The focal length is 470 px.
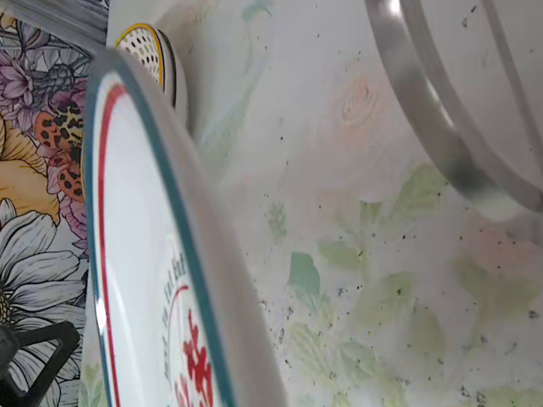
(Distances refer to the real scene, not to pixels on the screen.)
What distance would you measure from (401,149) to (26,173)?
25.93 inches

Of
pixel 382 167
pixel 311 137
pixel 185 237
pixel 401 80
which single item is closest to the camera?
pixel 185 237

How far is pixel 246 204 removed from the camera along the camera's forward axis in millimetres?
452

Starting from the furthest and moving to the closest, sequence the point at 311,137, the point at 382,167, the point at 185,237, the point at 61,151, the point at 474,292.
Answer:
the point at 61,151 → the point at 311,137 → the point at 382,167 → the point at 474,292 → the point at 185,237

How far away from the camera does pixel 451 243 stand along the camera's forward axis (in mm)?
278

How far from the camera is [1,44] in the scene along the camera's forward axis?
81.4 centimetres

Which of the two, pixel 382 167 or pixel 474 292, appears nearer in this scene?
pixel 474 292

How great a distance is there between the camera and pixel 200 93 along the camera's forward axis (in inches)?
22.07

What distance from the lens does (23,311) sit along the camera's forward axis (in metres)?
0.740

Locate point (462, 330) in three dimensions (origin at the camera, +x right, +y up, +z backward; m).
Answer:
(0.112, -0.069, -0.259)

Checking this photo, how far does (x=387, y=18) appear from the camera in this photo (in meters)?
0.145

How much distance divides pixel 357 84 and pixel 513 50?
117 mm

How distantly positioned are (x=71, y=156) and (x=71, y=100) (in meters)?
0.088

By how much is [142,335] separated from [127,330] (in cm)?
1.3

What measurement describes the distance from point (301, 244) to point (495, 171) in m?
0.251

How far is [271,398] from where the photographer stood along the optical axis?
0.199 feet

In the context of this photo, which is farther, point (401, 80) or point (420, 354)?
point (420, 354)

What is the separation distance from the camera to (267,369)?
0.062 metres

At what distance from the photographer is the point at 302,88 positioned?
0.423 metres

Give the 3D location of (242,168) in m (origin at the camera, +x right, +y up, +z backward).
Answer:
(-0.026, 0.026, -0.471)

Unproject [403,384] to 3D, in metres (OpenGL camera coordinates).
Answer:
(0.085, -0.108, -0.281)

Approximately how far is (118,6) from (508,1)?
2.183ft

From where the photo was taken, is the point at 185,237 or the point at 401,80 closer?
the point at 185,237
